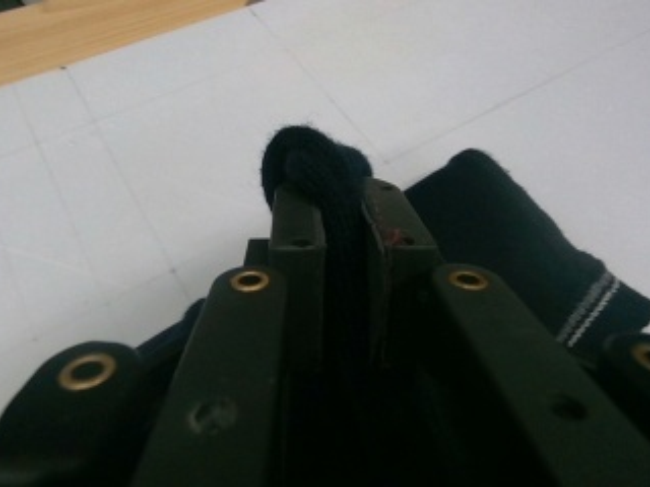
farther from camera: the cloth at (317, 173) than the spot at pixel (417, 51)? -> No.
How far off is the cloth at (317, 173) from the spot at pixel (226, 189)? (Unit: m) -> 0.126 m.
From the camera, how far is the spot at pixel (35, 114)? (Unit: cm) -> 23.1 cm.
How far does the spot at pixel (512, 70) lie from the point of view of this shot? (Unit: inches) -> 11.0 in.
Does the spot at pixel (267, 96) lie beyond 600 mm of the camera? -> No.
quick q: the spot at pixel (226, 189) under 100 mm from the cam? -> No.
